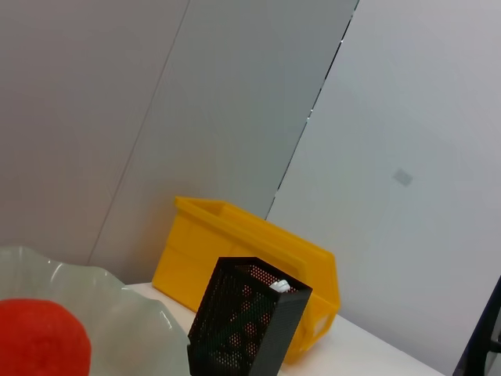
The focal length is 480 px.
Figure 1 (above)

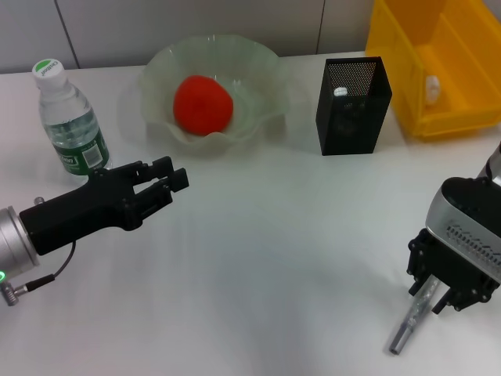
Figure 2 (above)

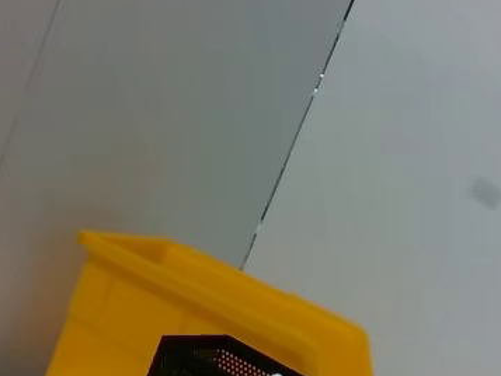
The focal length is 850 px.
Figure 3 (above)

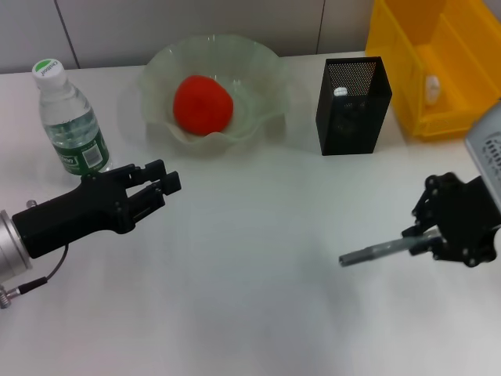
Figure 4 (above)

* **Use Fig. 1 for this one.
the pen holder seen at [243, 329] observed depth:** 417 millimetres.
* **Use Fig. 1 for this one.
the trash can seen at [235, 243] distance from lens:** 549 millimetres.
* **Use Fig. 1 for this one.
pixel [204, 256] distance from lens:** 567 millimetres.
